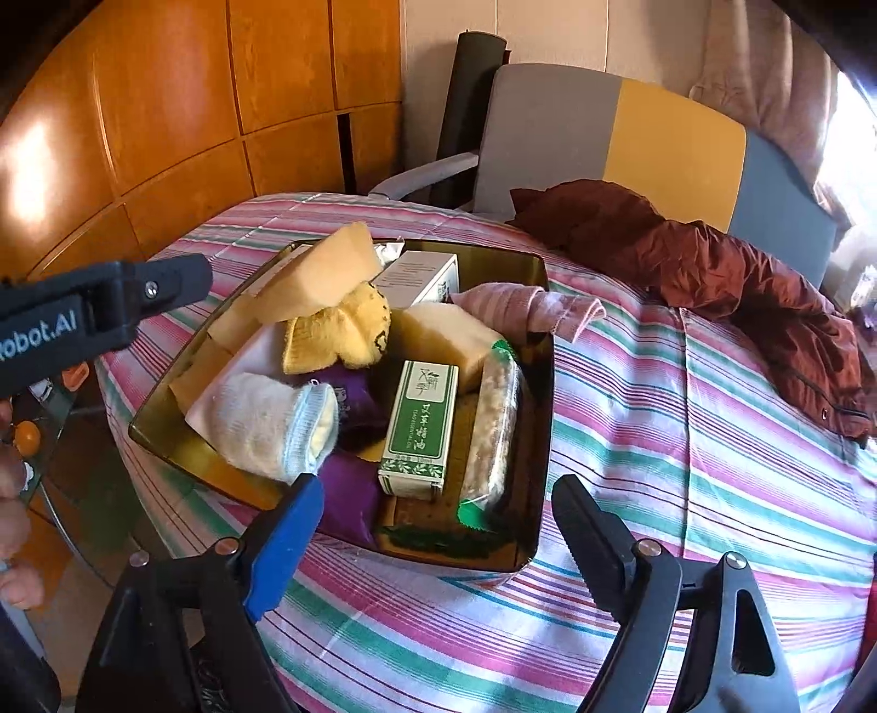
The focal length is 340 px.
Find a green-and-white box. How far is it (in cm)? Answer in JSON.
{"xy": [412, 466], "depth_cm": 15.3}
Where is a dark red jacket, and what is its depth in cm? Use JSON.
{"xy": [705, 271], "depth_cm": 27.0}
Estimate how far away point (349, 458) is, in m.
0.18
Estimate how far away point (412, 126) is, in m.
1.11
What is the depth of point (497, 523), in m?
0.15
